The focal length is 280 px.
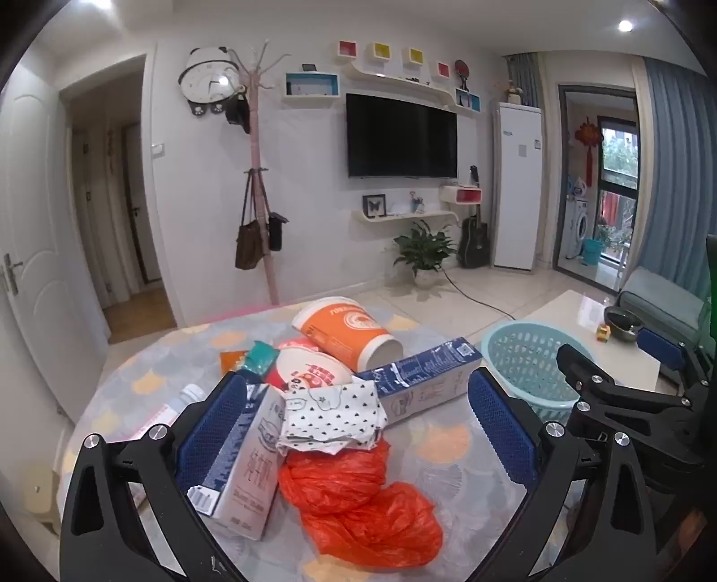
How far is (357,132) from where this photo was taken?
5.350ft

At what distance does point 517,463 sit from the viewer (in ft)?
0.21

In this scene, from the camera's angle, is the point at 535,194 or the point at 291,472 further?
the point at 535,194

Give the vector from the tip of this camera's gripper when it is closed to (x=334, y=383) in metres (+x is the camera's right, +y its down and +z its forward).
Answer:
(-0.023, 0.050, 0.129)

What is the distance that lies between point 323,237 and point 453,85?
1.86m

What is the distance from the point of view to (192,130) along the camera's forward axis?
1.20m

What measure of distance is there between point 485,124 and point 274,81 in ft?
6.78

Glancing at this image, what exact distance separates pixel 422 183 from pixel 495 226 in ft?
3.06

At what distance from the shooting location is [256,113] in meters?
1.18

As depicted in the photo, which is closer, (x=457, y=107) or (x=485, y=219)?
(x=457, y=107)

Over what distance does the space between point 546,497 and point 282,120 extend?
1.90 meters

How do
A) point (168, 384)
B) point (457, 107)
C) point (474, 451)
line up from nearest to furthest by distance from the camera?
point (474, 451)
point (168, 384)
point (457, 107)

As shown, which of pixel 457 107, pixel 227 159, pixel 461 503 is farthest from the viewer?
pixel 457 107

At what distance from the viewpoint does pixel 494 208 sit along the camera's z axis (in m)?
2.46

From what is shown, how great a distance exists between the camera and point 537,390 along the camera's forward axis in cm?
49.8

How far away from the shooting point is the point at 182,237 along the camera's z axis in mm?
1430

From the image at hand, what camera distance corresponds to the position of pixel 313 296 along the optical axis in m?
2.03

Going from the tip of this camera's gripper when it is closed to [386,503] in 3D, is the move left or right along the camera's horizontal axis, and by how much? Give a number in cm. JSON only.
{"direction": "right", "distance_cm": 2.0}

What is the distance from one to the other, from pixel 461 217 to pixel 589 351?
2.28 m

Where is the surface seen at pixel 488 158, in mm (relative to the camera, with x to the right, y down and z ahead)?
(1330, -1422, 2350)

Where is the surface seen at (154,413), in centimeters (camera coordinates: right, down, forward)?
(-25.0, 14.3, 24.6)

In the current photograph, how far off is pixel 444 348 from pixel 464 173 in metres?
2.50

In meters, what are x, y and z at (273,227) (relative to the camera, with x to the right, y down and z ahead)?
(-0.477, -0.389, 1.459)

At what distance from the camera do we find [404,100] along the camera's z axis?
1.68 metres

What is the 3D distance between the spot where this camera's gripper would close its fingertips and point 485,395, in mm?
62

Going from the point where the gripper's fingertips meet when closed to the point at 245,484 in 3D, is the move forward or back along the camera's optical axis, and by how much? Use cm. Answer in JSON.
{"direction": "forward", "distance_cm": 2.2}
